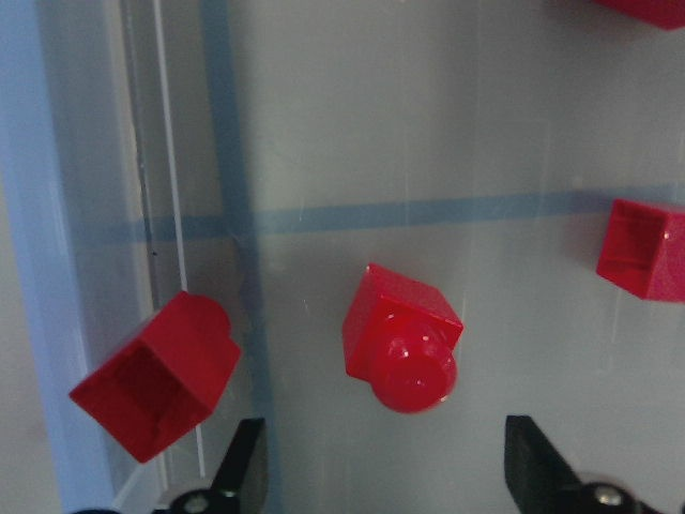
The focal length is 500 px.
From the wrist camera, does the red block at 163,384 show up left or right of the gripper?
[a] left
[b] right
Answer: [a]
